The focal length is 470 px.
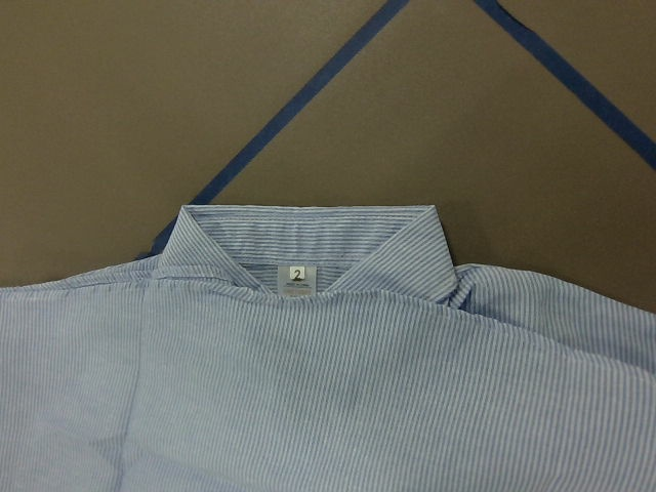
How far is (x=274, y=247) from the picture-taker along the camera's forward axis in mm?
295

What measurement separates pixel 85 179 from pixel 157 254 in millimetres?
82

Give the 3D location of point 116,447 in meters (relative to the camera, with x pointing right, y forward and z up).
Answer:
(-0.136, 0.303, -0.130)

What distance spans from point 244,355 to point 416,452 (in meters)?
0.108

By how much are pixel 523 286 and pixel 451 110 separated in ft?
0.356

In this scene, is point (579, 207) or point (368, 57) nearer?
point (579, 207)

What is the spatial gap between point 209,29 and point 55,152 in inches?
5.72

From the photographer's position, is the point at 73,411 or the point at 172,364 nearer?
the point at 172,364

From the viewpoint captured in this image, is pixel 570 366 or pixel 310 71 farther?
pixel 310 71

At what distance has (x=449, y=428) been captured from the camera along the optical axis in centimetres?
24.5

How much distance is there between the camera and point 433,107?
279mm

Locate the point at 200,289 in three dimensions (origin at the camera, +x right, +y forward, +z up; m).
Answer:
(-0.079, 0.291, -0.028)

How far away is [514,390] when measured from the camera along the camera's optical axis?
0.789 feet

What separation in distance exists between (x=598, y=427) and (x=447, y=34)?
226mm

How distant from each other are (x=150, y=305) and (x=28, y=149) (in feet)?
0.544

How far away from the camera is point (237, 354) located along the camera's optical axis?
0.909ft

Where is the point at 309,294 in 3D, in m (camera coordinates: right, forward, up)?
(-0.012, 0.288, -0.031)

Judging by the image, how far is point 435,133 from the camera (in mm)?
278

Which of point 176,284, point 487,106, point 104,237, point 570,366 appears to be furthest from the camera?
point 104,237

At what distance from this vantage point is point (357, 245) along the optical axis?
283mm

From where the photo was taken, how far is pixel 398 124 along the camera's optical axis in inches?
11.19

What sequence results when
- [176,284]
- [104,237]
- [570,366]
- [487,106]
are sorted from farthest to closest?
[104,237] > [176,284] > [487,106] > [570,366]

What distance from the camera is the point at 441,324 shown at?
25.2 centimetres
